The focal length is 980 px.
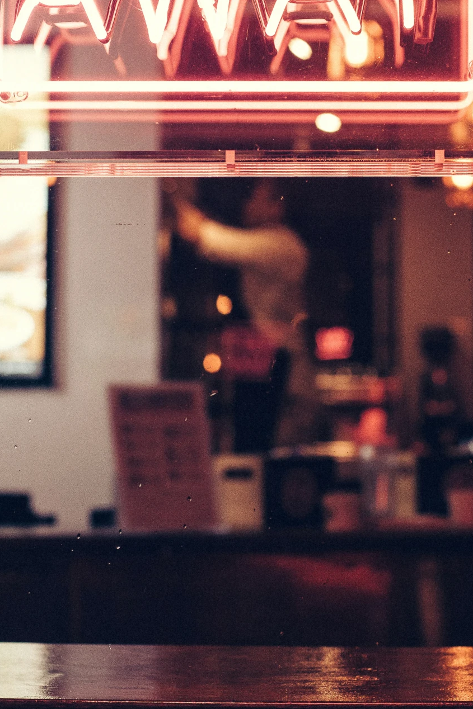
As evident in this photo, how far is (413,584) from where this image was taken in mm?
2691

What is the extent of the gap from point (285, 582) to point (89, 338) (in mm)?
2011

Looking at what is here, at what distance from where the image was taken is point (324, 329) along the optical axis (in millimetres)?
5953

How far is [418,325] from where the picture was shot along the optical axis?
617 centimetres

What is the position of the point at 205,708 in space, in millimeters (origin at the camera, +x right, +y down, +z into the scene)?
(-47, 528, 1474)

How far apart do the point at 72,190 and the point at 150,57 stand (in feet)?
1.71

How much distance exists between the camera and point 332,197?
2309 millimetres

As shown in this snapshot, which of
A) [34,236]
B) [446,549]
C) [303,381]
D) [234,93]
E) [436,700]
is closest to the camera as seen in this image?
[436,700]

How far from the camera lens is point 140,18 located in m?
1.92

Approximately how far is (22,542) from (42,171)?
1172 millimetres

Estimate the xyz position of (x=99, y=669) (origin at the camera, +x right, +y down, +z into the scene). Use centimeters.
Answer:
(-24, 54, 170)

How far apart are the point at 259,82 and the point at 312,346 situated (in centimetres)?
375

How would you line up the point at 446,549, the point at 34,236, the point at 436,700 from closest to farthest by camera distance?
the point at 436,700
the point at 446,549
the point at 34,236

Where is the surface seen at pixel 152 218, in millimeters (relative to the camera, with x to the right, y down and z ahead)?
(-284, -461, 3310)

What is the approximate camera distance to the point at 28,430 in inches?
106

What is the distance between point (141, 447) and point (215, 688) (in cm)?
153

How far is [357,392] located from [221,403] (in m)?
2.77

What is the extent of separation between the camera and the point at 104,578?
250 centimetres

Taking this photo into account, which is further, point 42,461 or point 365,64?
point 42,461

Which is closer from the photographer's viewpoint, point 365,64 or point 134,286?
point 365,64

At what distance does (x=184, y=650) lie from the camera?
1855 mm

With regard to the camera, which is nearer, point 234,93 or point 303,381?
point 234,93

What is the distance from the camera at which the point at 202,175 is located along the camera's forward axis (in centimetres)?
195
